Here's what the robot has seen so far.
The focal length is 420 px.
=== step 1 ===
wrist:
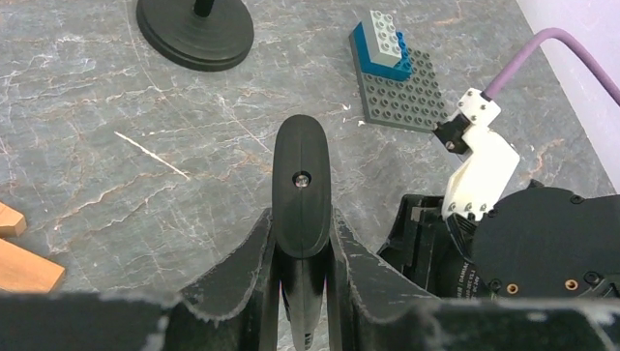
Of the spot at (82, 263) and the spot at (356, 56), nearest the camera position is the spot at (82, 263).
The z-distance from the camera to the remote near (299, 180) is 10.5 cm.
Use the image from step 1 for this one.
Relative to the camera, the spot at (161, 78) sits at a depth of 37.4 cm.
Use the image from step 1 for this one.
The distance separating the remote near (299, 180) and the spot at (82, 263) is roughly 24.7 cm.
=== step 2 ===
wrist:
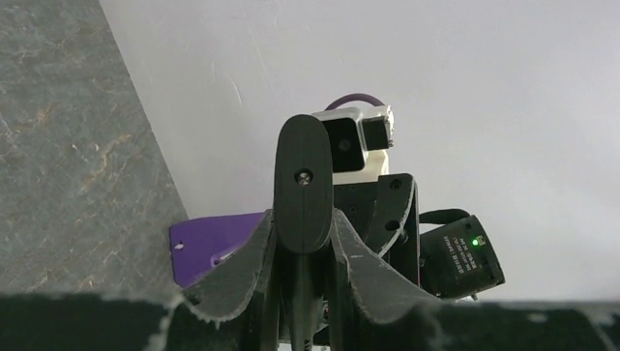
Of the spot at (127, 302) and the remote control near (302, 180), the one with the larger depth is the remote control near (302, 180).
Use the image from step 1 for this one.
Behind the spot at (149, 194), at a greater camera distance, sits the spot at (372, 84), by 16.6 cm.
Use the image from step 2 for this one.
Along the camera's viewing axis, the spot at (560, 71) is 75.2 cm out.
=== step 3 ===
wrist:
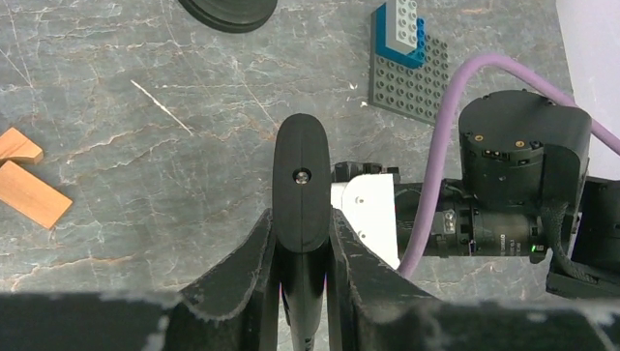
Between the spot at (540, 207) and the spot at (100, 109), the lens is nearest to the spot at (540, 207).
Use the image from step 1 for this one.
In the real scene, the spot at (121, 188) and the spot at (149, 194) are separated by 2.1 cm, point to point.
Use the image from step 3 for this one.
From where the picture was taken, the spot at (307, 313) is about 13.1 cm away.
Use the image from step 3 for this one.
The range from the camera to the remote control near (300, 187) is 10.5 cm.
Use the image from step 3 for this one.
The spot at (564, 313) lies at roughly 3.4 cm from the camera.
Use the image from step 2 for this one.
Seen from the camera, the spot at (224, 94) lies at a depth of 83.3 cm.
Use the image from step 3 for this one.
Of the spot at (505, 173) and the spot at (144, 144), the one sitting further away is the spot at (144, 144).
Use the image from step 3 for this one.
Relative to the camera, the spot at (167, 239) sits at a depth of 35.1 cm.
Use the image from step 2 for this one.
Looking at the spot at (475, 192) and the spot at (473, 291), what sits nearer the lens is the spot at (473, 291).
